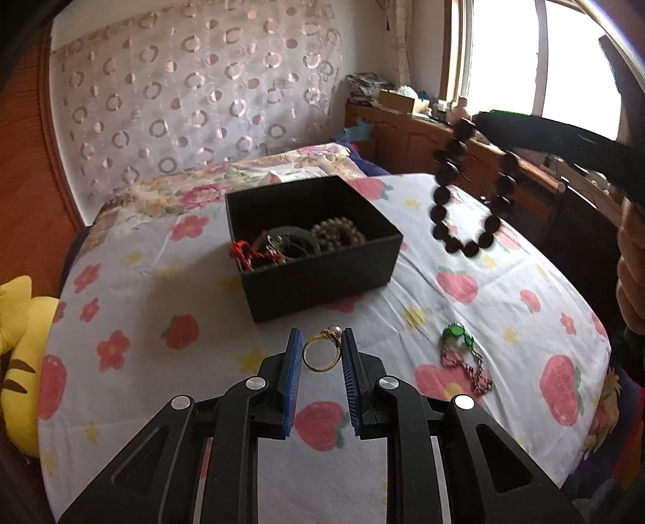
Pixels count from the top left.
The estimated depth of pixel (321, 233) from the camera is 24.4 cm.
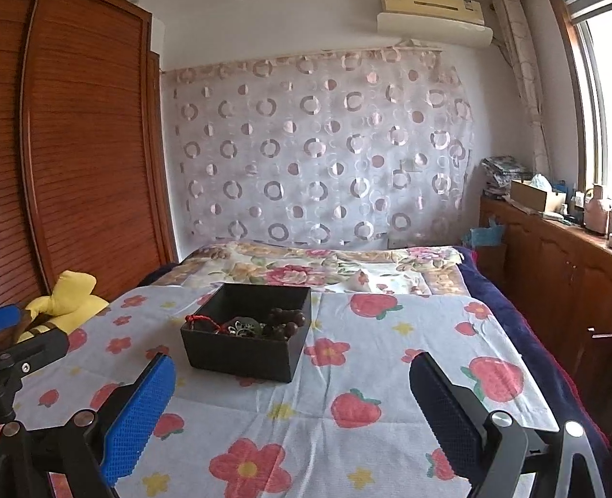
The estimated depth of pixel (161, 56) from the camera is 195.2 cm.
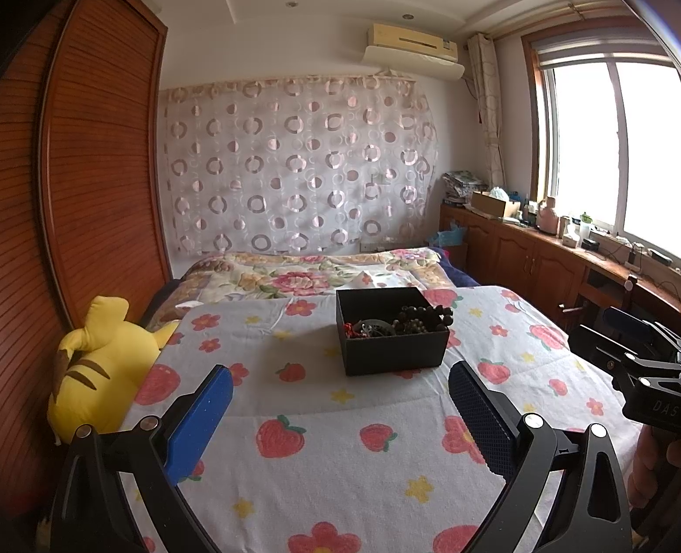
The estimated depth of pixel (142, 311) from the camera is 91.2 cm.
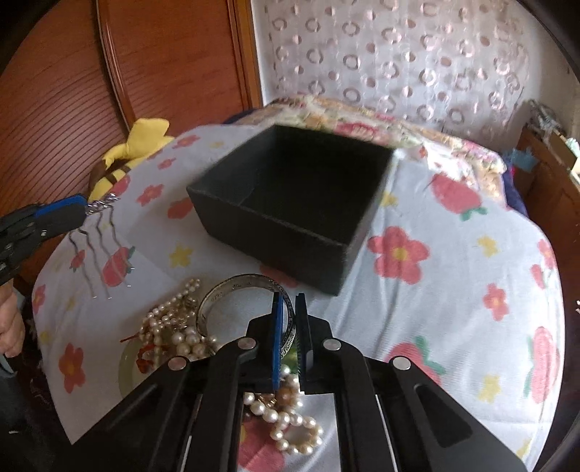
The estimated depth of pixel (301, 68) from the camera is 156.2 cm.
